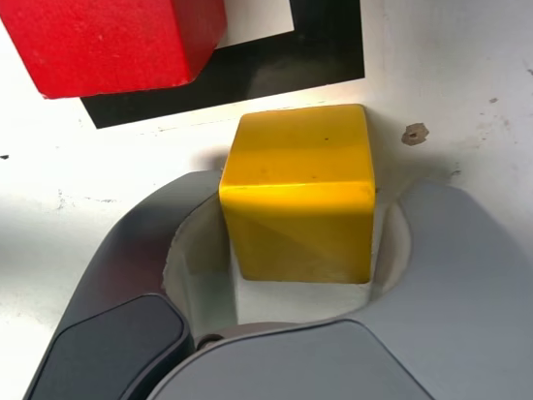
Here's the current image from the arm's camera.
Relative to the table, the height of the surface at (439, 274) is 6.6 cm.
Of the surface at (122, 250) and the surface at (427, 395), the surface at (427, 395) is higher.
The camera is 11.6 cm above the table.
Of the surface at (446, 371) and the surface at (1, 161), the surface at (1, 161) is lower.
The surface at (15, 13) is 4.1 cm above the table.
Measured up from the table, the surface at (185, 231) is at 5.4 cm.
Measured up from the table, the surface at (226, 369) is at 9.0 cm.
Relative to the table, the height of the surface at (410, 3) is 0.0 cm.
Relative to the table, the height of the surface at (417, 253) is 6.0 cm.
